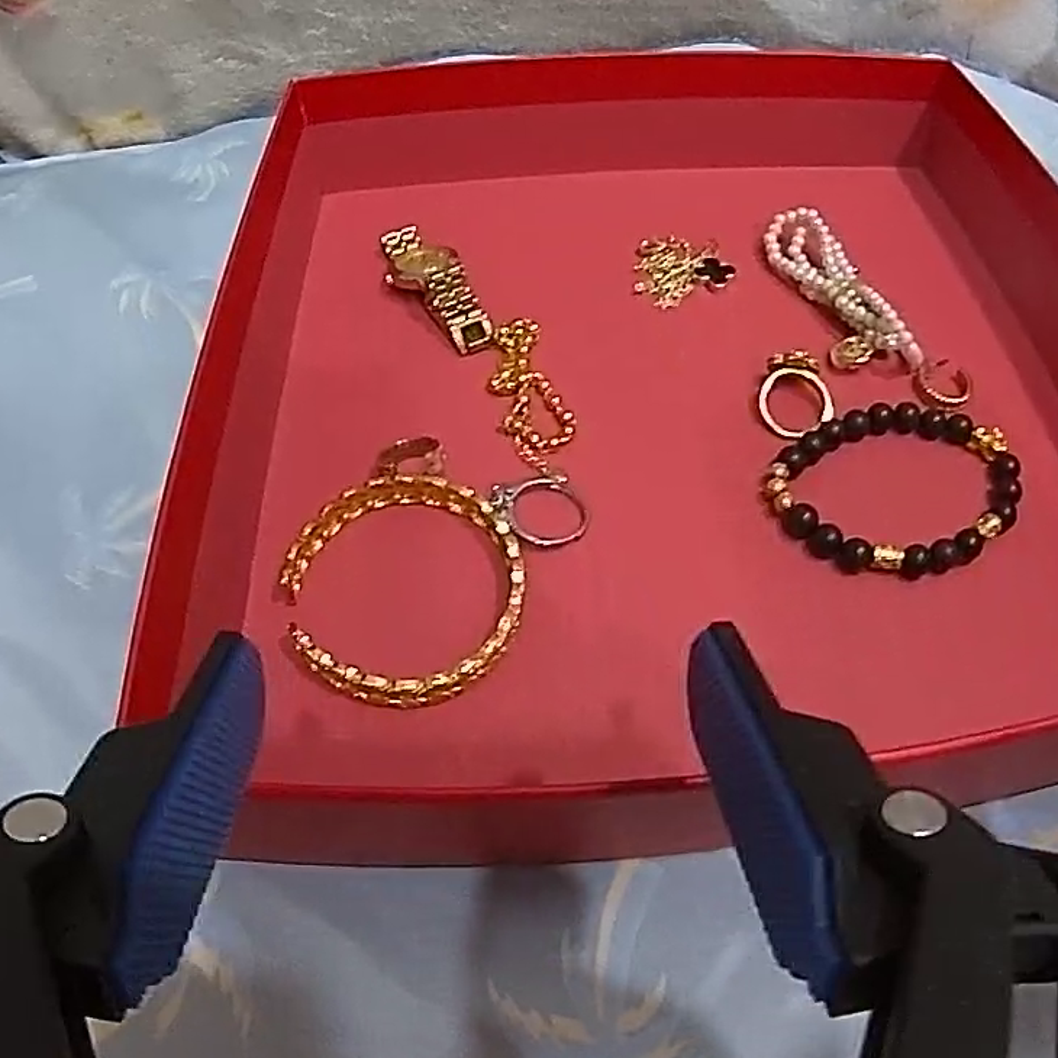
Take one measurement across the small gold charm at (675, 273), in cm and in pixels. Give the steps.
True size ≈ 3.2 cm
Opposite edges: (635, 273), (735, 273)
Apparent size = 735 - 635 = 100 px
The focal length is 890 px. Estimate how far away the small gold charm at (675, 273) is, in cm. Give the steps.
Distance from the camera = focal length * true size / apparent size = 890 * 3.2 / 100 = 28.5 cm
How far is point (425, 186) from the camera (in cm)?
31.9
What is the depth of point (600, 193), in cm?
30.8
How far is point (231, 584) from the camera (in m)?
0.196
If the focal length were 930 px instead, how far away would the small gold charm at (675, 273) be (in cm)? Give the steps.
Distance from the camera = focal length * true size / apparent size = 930 * 3.2 / 100 = 29.8 cm
